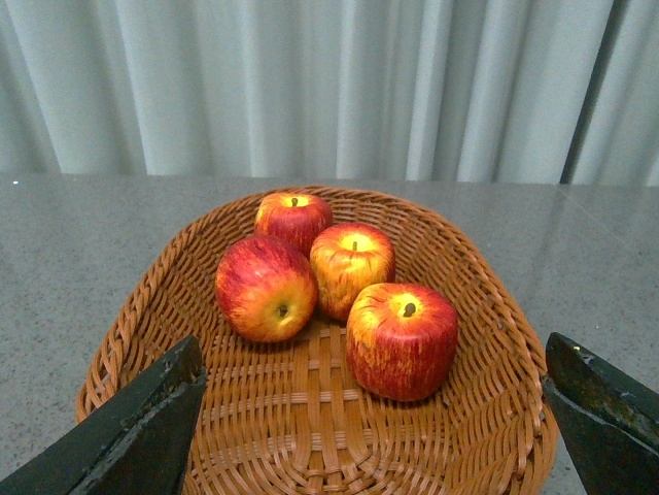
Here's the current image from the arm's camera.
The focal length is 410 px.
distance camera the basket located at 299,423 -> 247 mm
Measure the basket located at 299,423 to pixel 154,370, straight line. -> 183 mm
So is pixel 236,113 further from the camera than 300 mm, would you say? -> Yes
